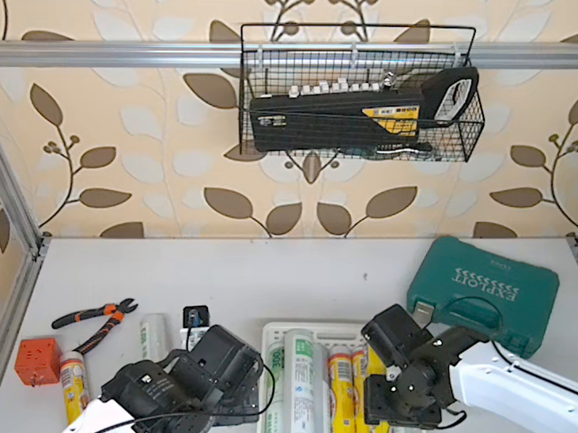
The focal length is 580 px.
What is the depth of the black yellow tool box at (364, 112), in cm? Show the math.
Opposite edges: (362, 79), (367, 145)
Actual size ≈ 9.5 cm
Size in the image = √((367 - 362)² + (145 - 79)²) = 66 px
Depth = focal length · actual size / size in the image = 580 · 9.5 / 66 = 83.5 cm
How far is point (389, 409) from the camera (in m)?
0.80
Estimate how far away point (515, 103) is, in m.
1.01
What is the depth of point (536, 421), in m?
0.56
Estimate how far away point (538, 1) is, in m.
0.88
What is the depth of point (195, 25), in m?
0.91
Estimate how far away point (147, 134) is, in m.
1.07
